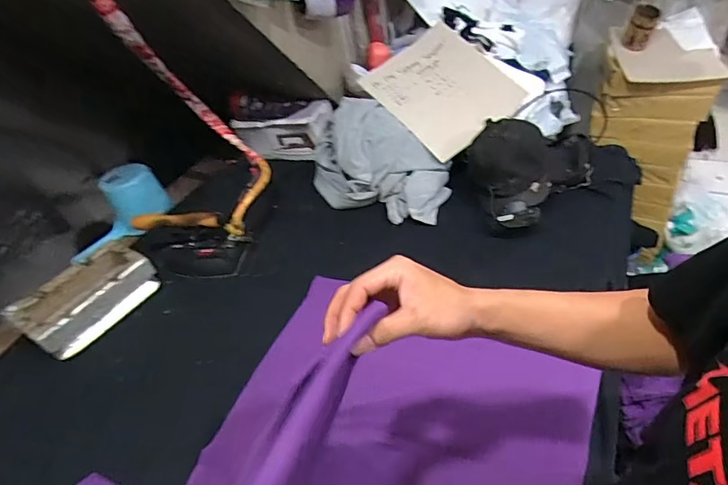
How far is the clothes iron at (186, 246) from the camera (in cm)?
96.3
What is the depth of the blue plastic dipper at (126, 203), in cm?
112.4
